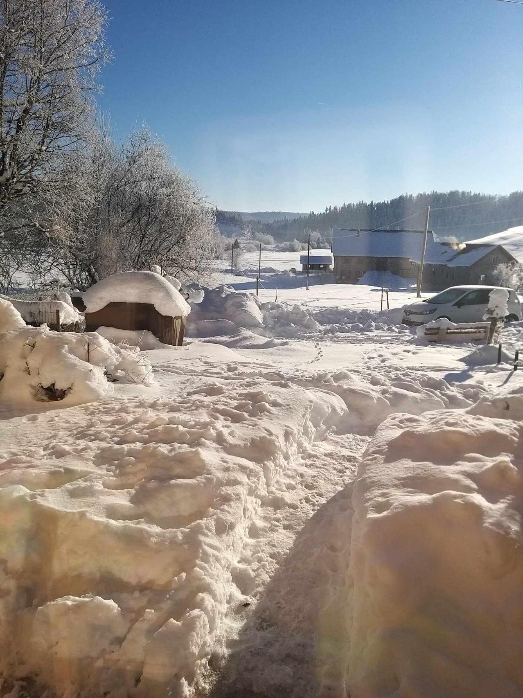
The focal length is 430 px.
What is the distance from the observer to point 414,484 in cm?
260

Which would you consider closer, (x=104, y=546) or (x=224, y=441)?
(x=104, y=546)

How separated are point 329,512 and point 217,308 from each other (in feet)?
47.8

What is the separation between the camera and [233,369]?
745 centimetres

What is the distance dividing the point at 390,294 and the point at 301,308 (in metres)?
17.0

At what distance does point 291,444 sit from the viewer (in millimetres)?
4496

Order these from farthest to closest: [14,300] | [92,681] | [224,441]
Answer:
[14,300], [224,441], [92,681]

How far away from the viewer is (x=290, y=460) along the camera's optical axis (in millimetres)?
4328

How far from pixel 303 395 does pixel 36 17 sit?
11180mm

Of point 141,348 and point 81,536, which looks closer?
point 81,536

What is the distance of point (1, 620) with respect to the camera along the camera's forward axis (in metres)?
2.30

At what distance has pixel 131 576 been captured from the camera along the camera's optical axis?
98.6 inches

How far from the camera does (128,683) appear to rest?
2.06 meters

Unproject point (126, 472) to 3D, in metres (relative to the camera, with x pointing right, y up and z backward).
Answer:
(-1.09, -1.00, -3.44)

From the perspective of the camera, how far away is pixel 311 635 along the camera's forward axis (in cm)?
236

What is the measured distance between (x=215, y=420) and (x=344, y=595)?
7.67 feet

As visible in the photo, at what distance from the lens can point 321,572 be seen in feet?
9.24

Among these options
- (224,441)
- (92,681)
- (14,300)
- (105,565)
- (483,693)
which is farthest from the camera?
(14,300)

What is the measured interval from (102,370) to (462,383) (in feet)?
18.6

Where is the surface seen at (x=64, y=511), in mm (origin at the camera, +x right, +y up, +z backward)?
(-1291, -1061, -2787)

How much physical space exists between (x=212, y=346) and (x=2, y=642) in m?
8.27

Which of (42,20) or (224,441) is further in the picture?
(42,20)

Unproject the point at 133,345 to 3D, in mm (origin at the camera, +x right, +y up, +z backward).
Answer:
(-2886, 87, -9586)
